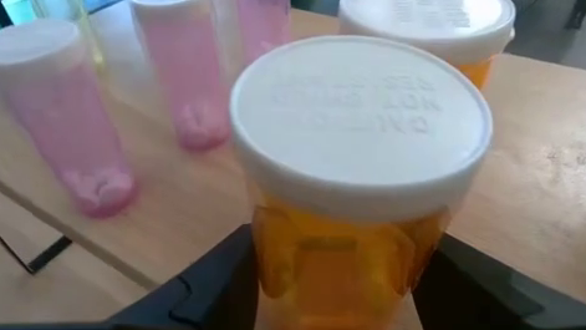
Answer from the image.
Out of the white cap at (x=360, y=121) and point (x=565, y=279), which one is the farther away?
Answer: point (x=565, y=279)
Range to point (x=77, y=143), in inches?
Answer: ~5 in
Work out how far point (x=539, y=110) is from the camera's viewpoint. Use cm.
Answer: ~18 cm
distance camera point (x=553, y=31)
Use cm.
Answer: ~224 cm
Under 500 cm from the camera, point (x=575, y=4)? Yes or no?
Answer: yes
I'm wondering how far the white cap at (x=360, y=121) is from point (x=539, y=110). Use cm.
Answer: ~15 cm
